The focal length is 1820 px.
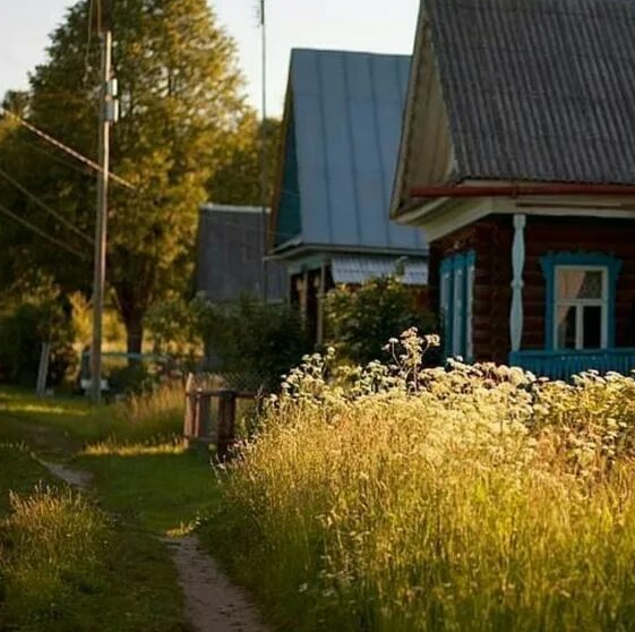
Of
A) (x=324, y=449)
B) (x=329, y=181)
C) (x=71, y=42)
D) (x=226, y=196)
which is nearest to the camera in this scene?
(x=324, y=449)

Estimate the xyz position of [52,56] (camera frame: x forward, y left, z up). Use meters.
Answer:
(58.29, 8.47, 8.31)

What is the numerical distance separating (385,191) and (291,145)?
2708 mm

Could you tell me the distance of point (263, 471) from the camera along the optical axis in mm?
14794

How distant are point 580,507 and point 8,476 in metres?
12.7

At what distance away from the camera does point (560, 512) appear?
9.60 metres

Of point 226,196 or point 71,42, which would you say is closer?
point 71,42

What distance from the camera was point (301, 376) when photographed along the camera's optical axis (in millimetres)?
16871

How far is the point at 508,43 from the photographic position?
25754 millimetres

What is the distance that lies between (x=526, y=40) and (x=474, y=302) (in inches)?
157

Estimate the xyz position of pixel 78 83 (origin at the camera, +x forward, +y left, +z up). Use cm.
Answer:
(5744, 753, 733)

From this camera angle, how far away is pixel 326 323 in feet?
101

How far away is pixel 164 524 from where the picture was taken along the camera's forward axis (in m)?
18.1

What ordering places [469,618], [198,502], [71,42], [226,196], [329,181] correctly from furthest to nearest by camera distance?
1. [226,196]
2. [71,42]
3. [329,181]
4. [198,502]
5. [469,618]

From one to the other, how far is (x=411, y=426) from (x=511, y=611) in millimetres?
4426

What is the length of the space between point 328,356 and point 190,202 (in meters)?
42.4

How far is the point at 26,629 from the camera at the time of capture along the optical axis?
410 inches

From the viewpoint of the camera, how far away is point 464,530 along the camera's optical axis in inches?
386

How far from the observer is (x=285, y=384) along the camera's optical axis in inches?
640

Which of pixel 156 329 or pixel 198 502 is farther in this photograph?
pixel 156 329

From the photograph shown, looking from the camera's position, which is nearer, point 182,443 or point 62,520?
point 62,520

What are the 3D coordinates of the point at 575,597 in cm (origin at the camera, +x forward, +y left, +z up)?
(845, -120, -131)

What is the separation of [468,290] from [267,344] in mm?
6513
